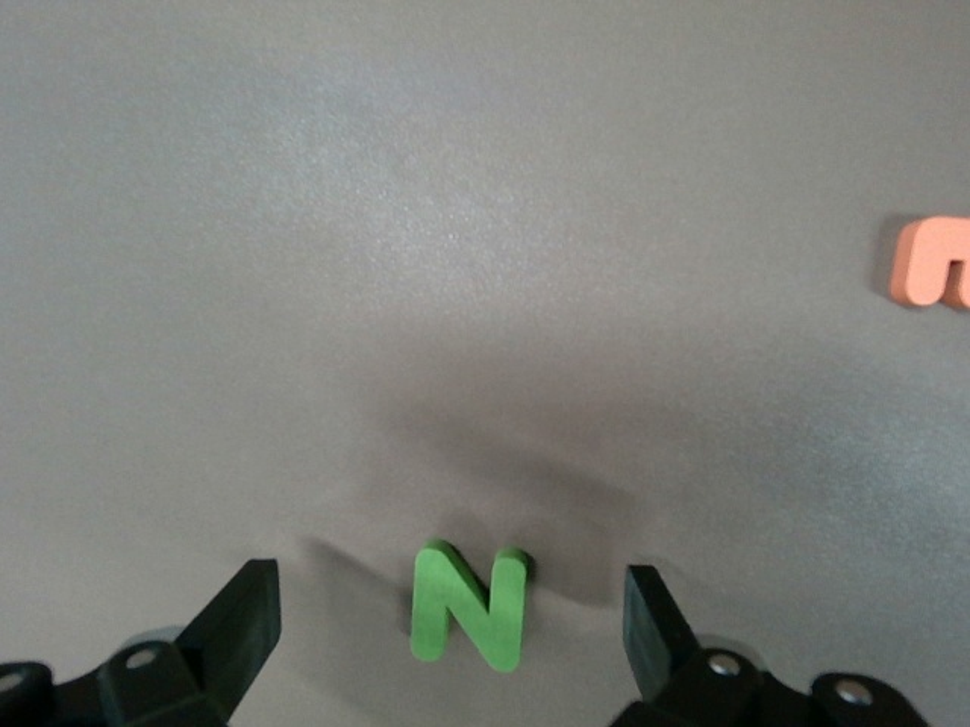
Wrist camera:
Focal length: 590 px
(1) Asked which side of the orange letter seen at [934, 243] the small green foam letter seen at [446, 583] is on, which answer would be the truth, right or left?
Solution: left
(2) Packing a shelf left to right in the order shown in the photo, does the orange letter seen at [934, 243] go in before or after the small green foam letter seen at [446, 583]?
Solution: after
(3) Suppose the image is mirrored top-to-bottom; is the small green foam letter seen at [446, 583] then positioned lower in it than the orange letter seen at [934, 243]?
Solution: no
